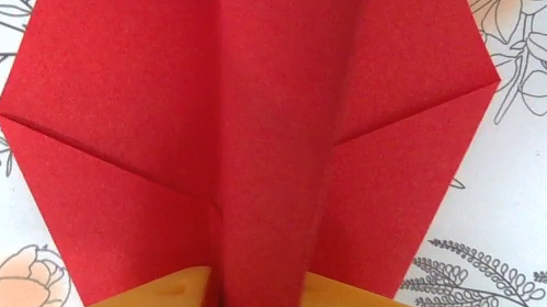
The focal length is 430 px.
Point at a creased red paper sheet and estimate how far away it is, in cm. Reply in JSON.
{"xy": [157, 82], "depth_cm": 8.7}
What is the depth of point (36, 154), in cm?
8.8
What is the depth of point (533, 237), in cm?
9.5
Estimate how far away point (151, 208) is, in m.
0.090
